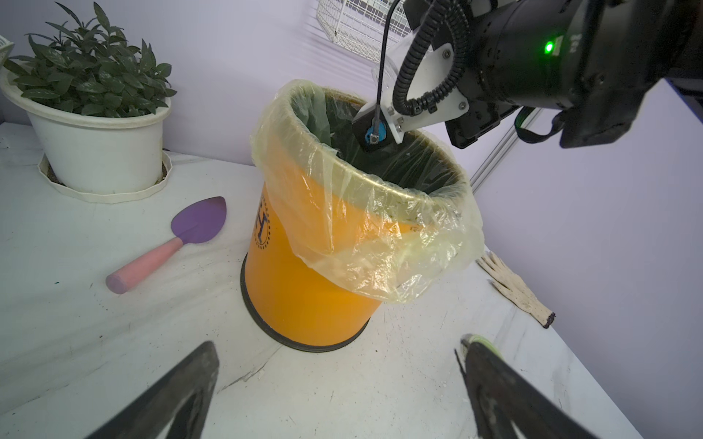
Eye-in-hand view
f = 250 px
how about the surface at 275,375, is it farther than 500 mm from the camera

No.

How much distance separates the camera from the surface at 451,55? (in millimetres) Tell me briefly.

Its depth is about 184 mm.

What's the depth of the surface at 305,298 in this frame? (in millimetres) Tell me briefly.

Its depth is about 281 mm.

Distance to the surface at 564,187 exceeds distance to the surface at 100,279 by how much? (in millimetres) Tell me briefly.

Close to 359 mm.

What distance is there between the surface at 451,55 and the surface at 275,375? (in millimetres) Tell me briefly.

Somewhere around 366 mm.

Estimate the true distance between the surface at 100,279 and the surface at 564,187. (in millimetres) Tell me briefly.

About 981 mm.

